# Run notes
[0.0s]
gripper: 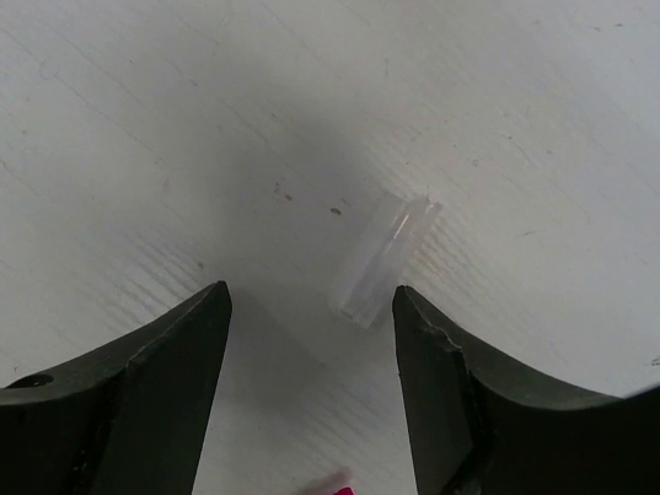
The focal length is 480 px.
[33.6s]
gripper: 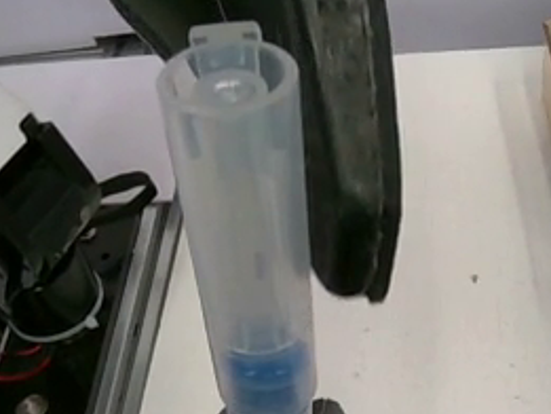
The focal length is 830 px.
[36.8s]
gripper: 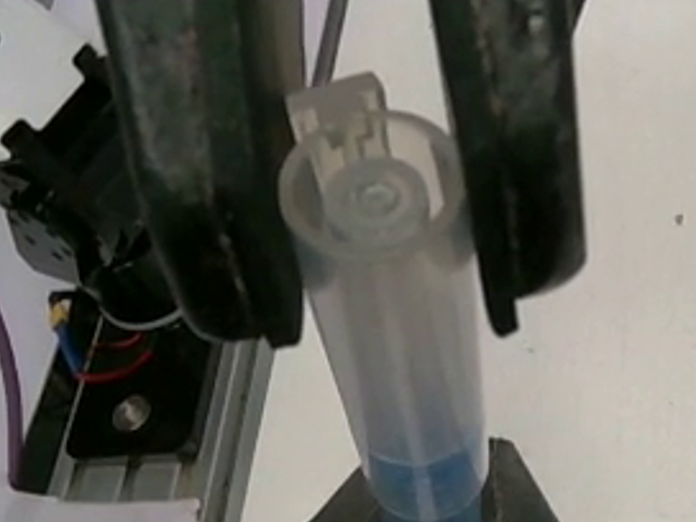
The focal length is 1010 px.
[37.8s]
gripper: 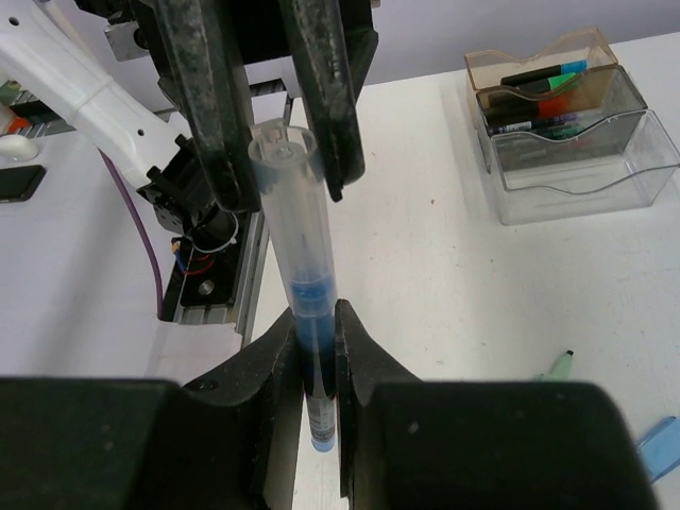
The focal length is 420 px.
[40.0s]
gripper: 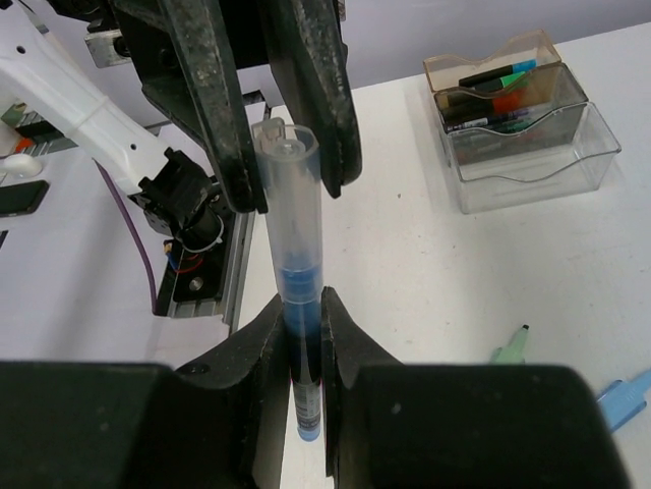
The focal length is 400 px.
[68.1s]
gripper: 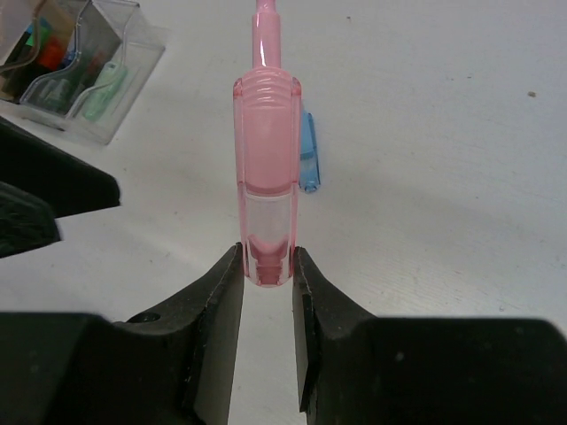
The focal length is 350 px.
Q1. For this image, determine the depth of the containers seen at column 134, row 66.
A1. Approximately 45.6 centimeters.

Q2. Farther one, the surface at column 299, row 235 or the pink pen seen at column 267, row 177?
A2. The surface at column 299, row 235 is the farther one.

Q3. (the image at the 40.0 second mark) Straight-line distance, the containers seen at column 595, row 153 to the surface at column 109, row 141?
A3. Approximately 52.8 centimeters.

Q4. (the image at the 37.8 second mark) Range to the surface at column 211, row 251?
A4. Roughly 51.3 centimeters.

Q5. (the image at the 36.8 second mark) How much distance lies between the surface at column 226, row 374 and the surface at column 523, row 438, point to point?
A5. They're about 15.8 centimeters apart.

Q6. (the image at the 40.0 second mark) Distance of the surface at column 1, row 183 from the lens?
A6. Maybe 82.8 centimeters.

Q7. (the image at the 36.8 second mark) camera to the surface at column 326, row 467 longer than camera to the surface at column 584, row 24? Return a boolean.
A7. false

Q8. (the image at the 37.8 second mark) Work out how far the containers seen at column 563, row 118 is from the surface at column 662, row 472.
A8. Approximately 39.5 centimeters.

